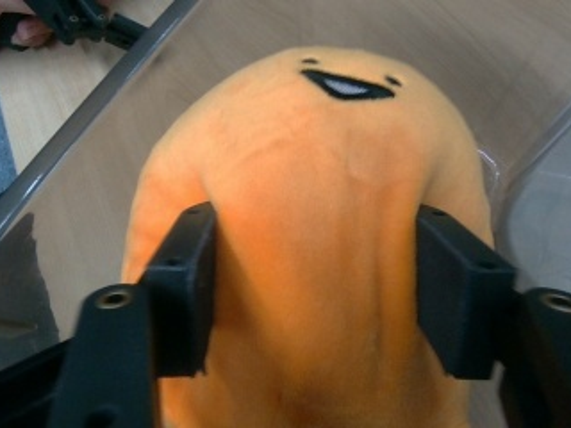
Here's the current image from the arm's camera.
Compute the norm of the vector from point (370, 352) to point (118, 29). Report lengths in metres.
0.285 m or so.
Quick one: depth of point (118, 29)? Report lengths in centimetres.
27.6 cm from the camera.
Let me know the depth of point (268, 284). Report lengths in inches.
Approximately 3.6 in.
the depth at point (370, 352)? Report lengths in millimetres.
Looks like 96 mm.
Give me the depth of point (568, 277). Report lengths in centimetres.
Estimated at 20.9 cm.
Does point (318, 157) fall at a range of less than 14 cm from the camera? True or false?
true
